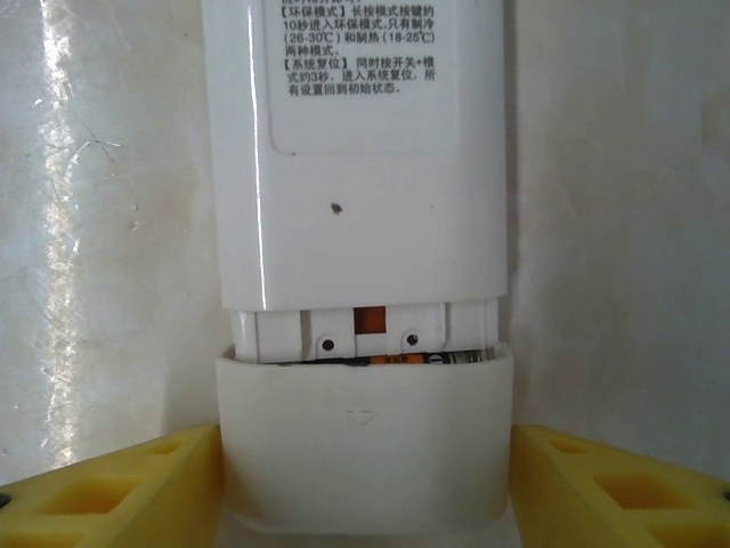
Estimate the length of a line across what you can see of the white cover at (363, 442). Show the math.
Actual size ≈ 5.4 cm
Edge pixels: (223, 448), (509, 437)
Apparent size = √((509 − 223)² + (448 − 437)²) = 286 px
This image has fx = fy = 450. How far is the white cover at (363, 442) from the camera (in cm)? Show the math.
Depth = focal length × actual size ÷ apparent size = 450 × 5.4 ÷ 286 = 8.5 cm
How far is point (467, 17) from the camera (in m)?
0.077
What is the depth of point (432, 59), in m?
0.077
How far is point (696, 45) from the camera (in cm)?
10.0
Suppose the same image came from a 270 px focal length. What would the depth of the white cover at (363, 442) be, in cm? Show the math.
Depth = focal length × actual size ÷ apparent size = 270 × 5.4 ÷ 286 = 5.1 cm
